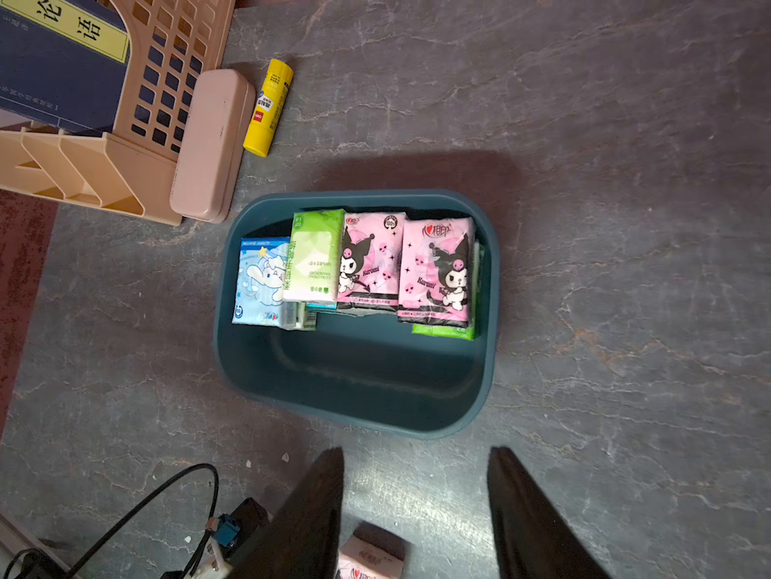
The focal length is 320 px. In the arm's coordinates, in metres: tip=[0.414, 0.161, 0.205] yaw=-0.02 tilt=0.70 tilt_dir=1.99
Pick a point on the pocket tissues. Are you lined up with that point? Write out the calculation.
Pocket tissues: pixel (379, 261)
Spot straight below the gripper: (477, 397)
Offset right in the image ≈ -0.072 m
Offset up in the image ≈ 0.090 m
Image right, in the arm's axes = (cos(yaw), sin(yaw)) = (cos(-0.02), sin(-0.02)) = (1.000, -0.020)
Image up, in the arm's axes = (-sin(yaw), cos(yaw)) = (0.020, 1.000)
Move = offset right × image right + offset up × image up = -0.072 × (1.000, -0.020) + 0.090 × (0.020, 1.000) = (-0.070, 0.091) m
New position = tip + move = (0.414, 0.161) + (-0.070, 0.091) = (0.344, 0.252) m
Length of the move = √((-0.070)² + 0.091²) = 0.115 m
Lined up (within 0.02 m)? 0.115 ≥ 0.02, so no
